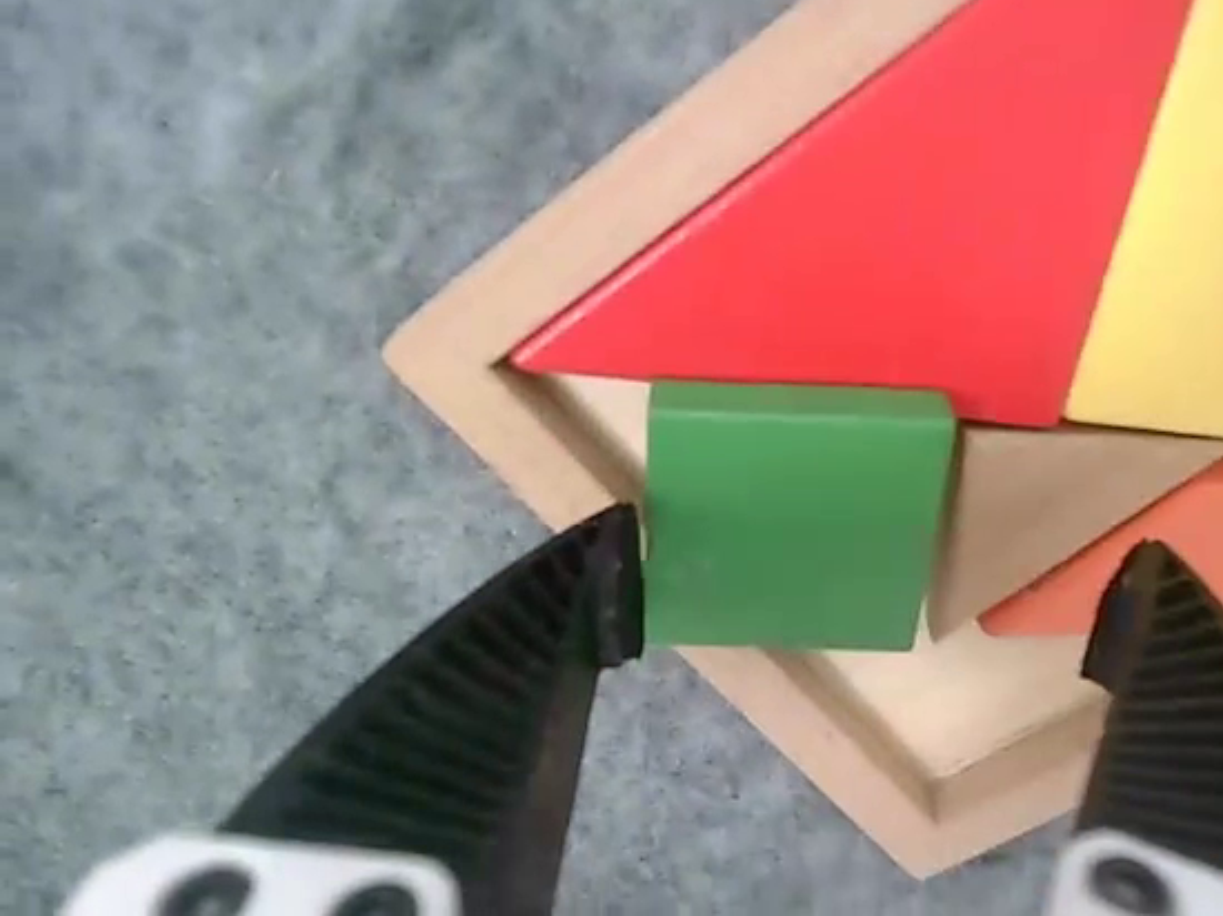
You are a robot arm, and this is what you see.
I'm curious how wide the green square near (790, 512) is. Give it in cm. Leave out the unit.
3.7
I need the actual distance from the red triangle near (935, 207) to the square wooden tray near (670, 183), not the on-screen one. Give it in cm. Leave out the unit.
3.0
